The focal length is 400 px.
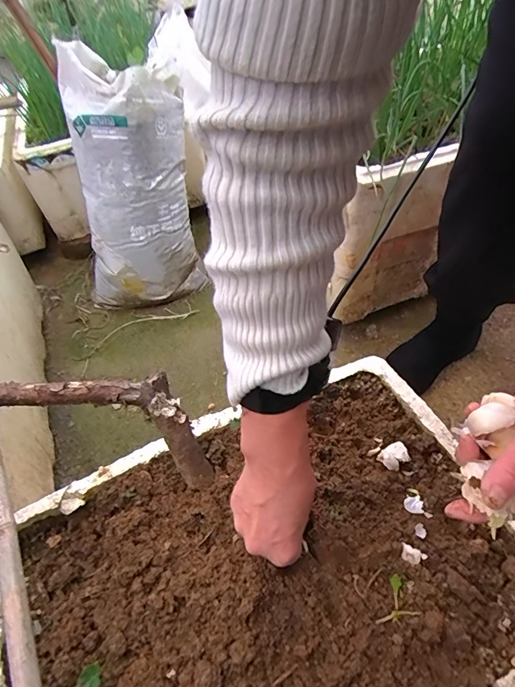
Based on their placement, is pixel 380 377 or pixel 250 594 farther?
pixel 380 377

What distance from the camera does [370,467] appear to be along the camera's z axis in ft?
1.442

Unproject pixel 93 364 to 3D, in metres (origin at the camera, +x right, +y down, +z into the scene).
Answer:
(-0.346, 0.044, 0.840)

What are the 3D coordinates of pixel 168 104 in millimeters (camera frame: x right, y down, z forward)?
(-165, -442, 738)

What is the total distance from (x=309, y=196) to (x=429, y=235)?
521 millimetres

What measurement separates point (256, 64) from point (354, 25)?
45 millimetres

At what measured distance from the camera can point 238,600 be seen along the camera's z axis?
1.148 ft

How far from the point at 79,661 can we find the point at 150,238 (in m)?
0.672

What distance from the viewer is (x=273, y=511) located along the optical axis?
0.324 m

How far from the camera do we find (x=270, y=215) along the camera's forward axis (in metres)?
0.232

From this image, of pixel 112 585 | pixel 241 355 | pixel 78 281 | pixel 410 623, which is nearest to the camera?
pixel 241 355

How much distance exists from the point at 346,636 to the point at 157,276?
712 millimetres

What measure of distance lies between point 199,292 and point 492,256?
629mm

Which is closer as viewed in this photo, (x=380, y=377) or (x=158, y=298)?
(x=380, y=377)

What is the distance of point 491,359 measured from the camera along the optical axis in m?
0.765

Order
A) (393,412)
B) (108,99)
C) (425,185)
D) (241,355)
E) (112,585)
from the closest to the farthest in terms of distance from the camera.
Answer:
1. (241,355)
2. (112,585)
3. (393,412)
4. (425,185)
5. (108,99)

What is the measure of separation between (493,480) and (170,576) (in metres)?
0.289

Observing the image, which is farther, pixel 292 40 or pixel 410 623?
pixel 410 623

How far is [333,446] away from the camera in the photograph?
0.459 metres

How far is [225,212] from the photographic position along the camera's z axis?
0.772 feet

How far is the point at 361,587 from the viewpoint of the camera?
35.4cm

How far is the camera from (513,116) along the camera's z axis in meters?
0.417

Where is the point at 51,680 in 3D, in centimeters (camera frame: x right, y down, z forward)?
(-17.5, 28.7, 33.9)
